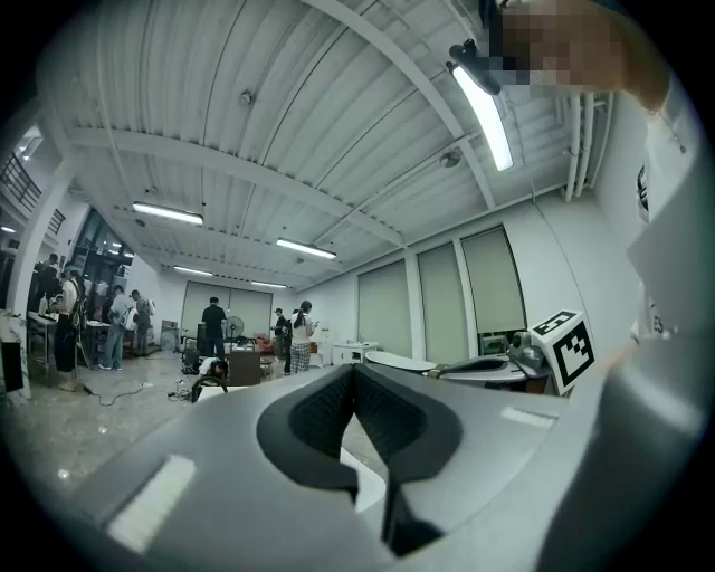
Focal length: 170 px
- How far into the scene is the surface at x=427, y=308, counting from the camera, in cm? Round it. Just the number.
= 306
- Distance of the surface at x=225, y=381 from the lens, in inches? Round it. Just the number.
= 83
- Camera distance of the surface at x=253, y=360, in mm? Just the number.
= 2328
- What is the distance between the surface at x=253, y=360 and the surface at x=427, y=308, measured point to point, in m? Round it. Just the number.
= 3.20
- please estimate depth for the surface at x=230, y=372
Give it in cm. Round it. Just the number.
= 208
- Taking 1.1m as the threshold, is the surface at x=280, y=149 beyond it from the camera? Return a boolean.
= true
